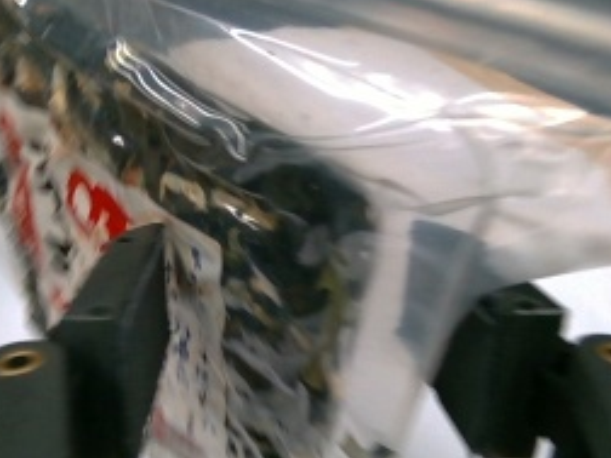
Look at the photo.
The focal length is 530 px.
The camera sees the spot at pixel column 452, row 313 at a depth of 8.7 centimetres.
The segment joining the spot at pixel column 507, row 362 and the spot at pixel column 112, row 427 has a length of 5.6 centimetres.
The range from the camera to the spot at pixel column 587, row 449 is 6.5 centimetres.
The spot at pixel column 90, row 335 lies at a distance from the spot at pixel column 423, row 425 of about 22.7 centimetres.
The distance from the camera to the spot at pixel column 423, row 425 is 26.4 centimetres.
